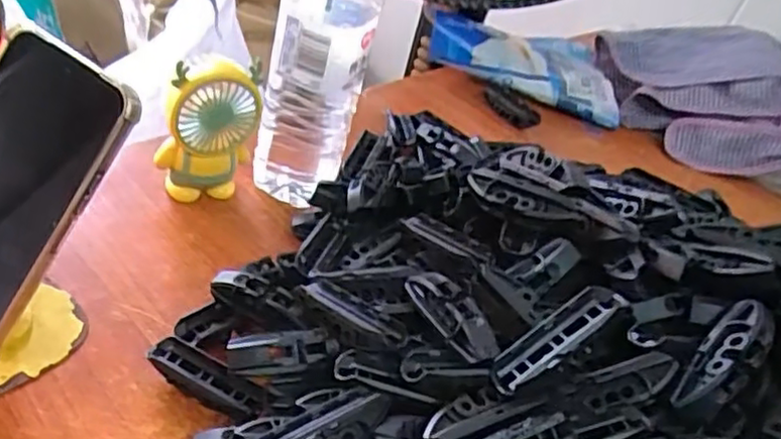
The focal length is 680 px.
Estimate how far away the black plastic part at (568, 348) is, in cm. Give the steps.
Endpoints: (496, 390), (626, 299)
Physical size ~ 7.8 cm
Size in the image = sqrt((626 - 496)**2 + (390 - 299)**2) = 159 px
Depth = focal length * physical size / size in the image = 680 * 7.8 / 159 = 33.4 cm
